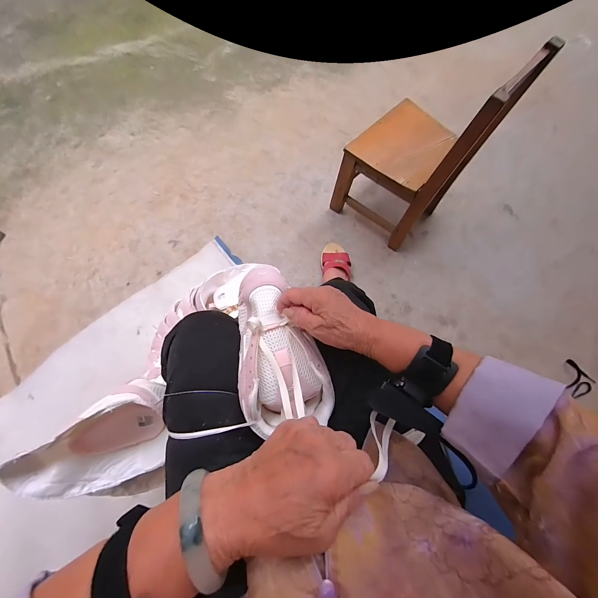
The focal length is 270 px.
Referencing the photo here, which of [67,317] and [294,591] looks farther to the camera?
[67,317]

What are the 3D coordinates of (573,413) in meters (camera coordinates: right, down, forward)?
(0.206, 0.086, 0.203)

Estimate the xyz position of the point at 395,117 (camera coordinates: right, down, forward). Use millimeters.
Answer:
(270, -506, 751)

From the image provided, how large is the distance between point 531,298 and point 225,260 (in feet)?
3.542

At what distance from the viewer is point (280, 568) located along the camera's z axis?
18.3cm

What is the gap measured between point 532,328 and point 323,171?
2.947 ft

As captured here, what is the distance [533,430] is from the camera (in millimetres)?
210

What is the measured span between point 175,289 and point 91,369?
11.96 inches

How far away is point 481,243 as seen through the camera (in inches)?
36.42

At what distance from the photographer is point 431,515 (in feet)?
0.712

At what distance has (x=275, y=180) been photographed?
967mm

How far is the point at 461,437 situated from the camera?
244 millimetres

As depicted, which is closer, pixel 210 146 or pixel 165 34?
pixel 210 146

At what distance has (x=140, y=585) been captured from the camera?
15.4 cm

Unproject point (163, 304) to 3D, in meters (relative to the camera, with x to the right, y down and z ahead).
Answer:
(-0.417, 0.016, 0.831)

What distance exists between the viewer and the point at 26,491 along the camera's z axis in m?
0.349

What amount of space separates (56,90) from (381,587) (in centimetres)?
172.9

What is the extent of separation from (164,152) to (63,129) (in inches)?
16.61

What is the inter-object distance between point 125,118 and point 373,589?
1.455 m

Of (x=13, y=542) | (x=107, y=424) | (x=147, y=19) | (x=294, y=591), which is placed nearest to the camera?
(x=294, y=591)

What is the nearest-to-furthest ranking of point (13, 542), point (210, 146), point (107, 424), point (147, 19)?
point (107, 424)
point (13, 542)
point (210, 146)
point (147, 19)

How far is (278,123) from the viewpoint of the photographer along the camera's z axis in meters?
1.087

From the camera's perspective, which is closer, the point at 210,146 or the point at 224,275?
the point at 224,275
